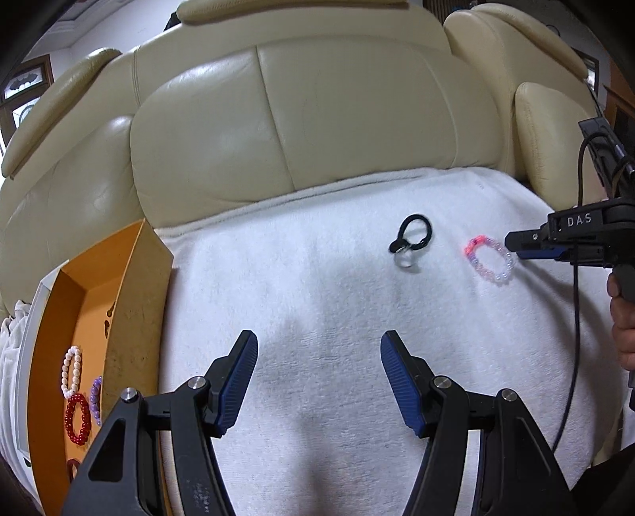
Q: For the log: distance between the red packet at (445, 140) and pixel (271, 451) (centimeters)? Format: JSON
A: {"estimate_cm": null}
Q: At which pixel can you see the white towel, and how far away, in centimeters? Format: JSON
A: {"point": [318, 302], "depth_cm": 19.2}
